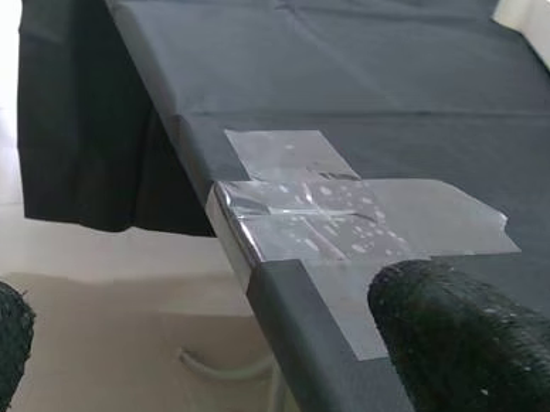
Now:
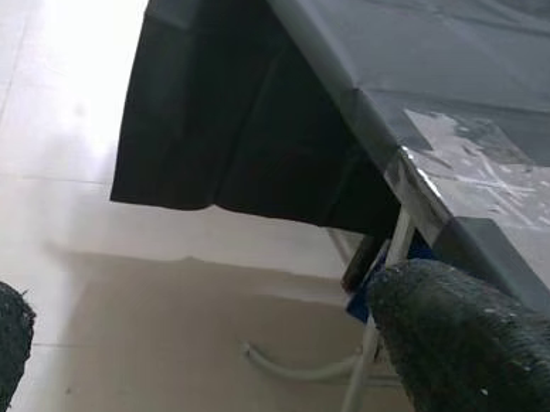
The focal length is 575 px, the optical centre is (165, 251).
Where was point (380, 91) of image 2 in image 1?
[204, 114]
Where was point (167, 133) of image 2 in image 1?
[61, 151]
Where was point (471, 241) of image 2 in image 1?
[274, 289]
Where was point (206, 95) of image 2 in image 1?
[92, 108]
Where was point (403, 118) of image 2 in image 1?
[224, 144]
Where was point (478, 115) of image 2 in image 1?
[306, 126]
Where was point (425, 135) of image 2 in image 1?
[244, 162]
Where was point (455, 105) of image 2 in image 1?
[284, 118]
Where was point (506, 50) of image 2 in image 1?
[349, 42]
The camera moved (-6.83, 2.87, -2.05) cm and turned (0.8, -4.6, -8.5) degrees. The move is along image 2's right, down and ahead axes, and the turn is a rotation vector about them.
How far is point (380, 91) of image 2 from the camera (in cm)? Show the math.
In image 1: (204, 114)
Lens distortion: small
Corrected for the turn = (204, 114) rotated by (-0.8, 4.6, 8.5) degrees = (270, 132)
Parallax in x = 270 - 380 = -110 px
Pixels from centre = 270 - 165 = 105 px
Depth = (focal length * move right - pixels from centre * move ahead) / parallax = (575 * (-6.83) - 105 * (-2.05)) / (-110) = (-3927.25 - (-215.25)) / (-110) = -3712 / (-110) = 33.7 cm
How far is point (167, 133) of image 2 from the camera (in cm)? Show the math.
In image 1: (61, 151)
Lens distortion: small
Corrected for the turn = (61, 151) rotated by (-0.8, 4.6, 8.5) degrees = (123, 150)
Parallax in x = 123 - 167 = -44 px
Pixels from centre = 123 - 165 = -42 px
Depth = (focal length * move right - pixels from centre * move ahead) / parallax = (575 * (-6.83) - (-42) * (-2.05)) / (-44) = (-3927.25 - 86.1) / (-44) = -4013.35 / (-44) = 91.2 cm
